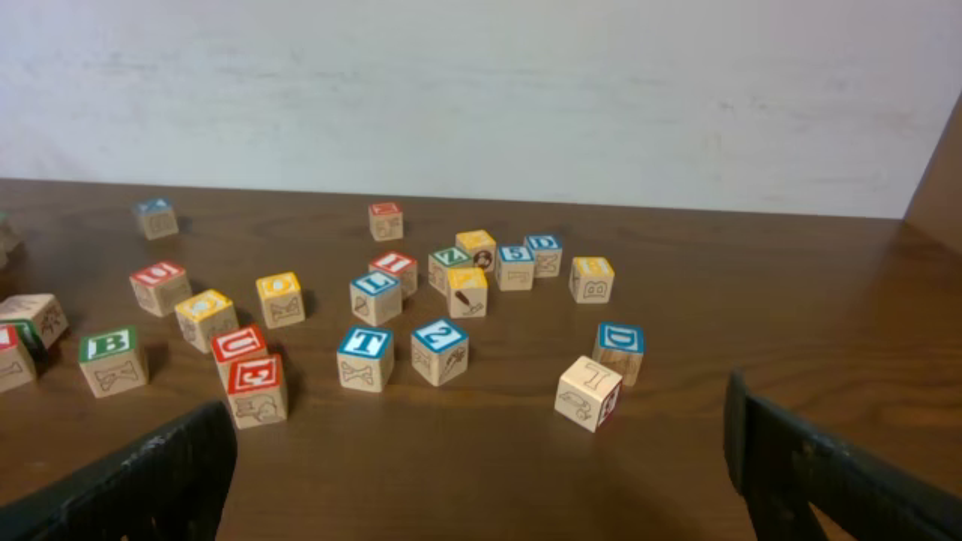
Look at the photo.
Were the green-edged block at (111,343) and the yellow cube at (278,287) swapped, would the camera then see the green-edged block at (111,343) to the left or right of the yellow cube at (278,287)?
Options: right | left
right
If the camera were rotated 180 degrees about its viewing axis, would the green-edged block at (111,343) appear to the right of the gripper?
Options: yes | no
yes
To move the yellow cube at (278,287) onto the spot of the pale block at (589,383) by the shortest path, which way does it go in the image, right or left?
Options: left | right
right
